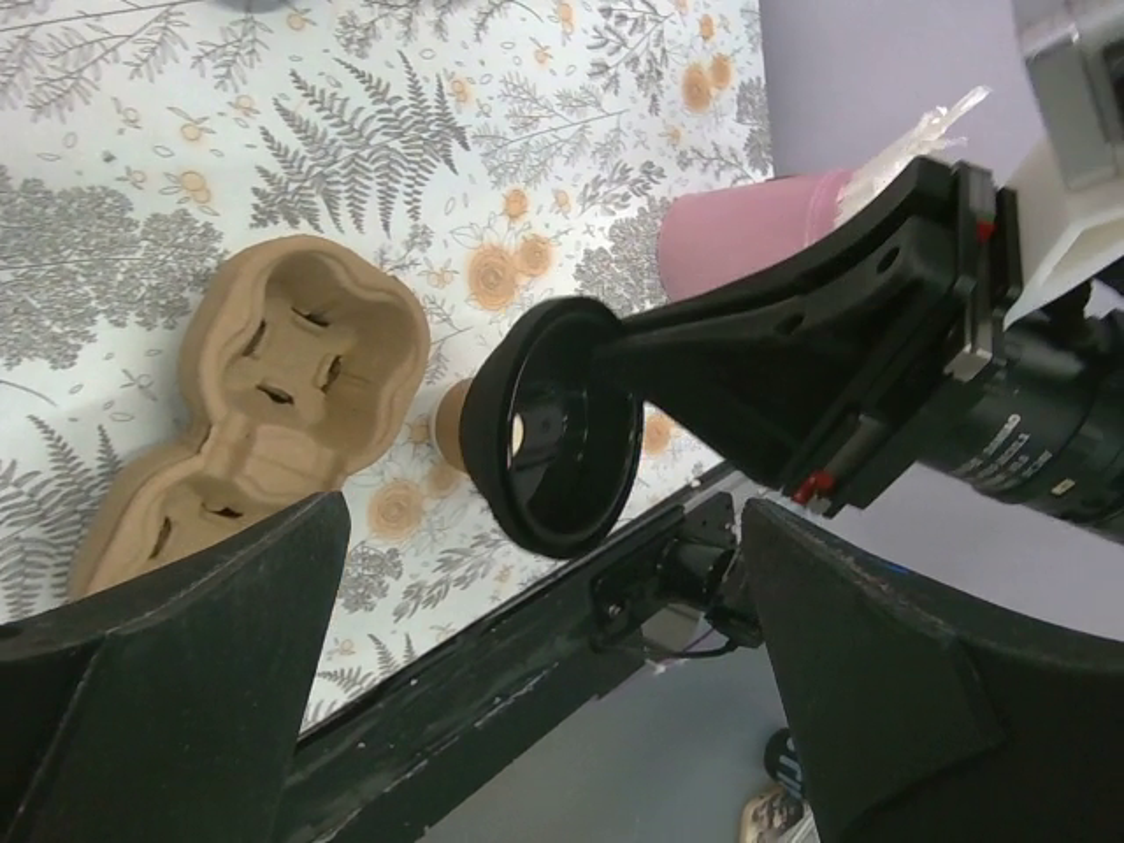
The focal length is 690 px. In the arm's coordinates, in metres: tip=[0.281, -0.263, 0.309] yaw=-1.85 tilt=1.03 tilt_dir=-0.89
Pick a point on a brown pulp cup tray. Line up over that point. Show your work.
Brown pulp cup tray: pixel (306, 343)
Going straight down, the gripper lands at: (217, 432)
Offset right in the picture ≈ 0.057 m
Offset up in the picture ≈ 0.040 m
Picture right, in the arm's axes = (cos(yaw), sin(yaw)) = (cos(-1.85), sin(-1.85)) = (-0.276, -0.961)
Picture up, in the arm's axes = (-sin(yaw), cos(yaw)) = (0.961, -0.276)
Move = offset right * picture right + offset up * picture up = 0.057 * (-0.276, -0.961) + 0.040 * (0.961, -0.276) = (0.023, -0.066) m
Target = tip + move = (0.281, -0.263) + (0.023, -0.066) = (0.304, -0.329) m
Distance to move = sqrt(0.023^2 + (-0.066)^2) = 0.070 m
Lined up already (within 0.02 m)? 0.070 >= 0.02, so no
